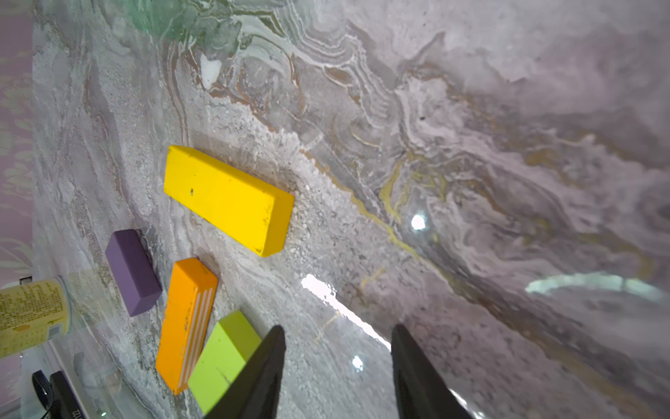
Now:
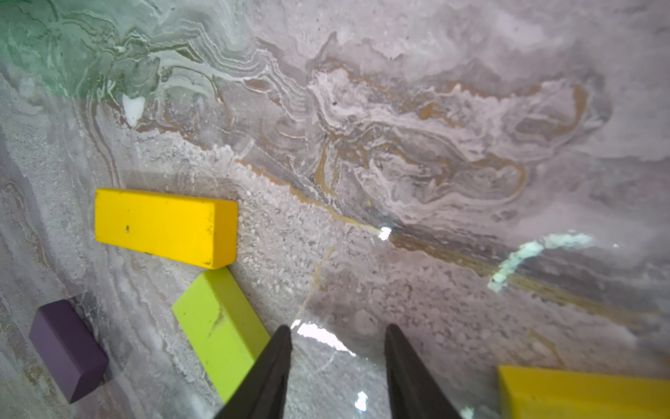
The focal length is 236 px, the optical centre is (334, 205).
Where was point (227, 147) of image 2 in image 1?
[294, 134]
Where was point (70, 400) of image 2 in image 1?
[131, 314]
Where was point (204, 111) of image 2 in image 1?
[277, 91]
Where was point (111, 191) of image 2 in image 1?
[181, 151]
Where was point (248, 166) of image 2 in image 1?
[312, 160]
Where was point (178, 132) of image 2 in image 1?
[248, 106]
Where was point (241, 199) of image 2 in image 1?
[299, 191]
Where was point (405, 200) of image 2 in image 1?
[479, 249]
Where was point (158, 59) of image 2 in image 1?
[240, 23]
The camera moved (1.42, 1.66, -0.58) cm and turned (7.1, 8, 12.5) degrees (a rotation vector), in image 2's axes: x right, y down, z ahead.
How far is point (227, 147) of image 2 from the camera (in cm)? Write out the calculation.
Same point in image 1: (294, 134)
Lens distortion: small
With the camera's turn undone = (294, 134) rotated by (-7.1, -8, -12.5) degrees = (249, 177)
Disparity in y = 177 − 147 = 30 px
Pixels from centre = 177 − 205 = -28 px
Depth = (focal length × move down − pixels from centre × move ahead) / disparity = (236 × 1.66 − (-28) × (-0.58)) / 30 = (391.76 − 16.24) / 30 = 375.52 / 30 = 12.5 cm
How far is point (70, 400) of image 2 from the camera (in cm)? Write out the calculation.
Same point in image 1: (131, 314)
Lens distortion: small, but non-square pixels can throw off triangulation
Estimated depth ≈ 15.6 cm
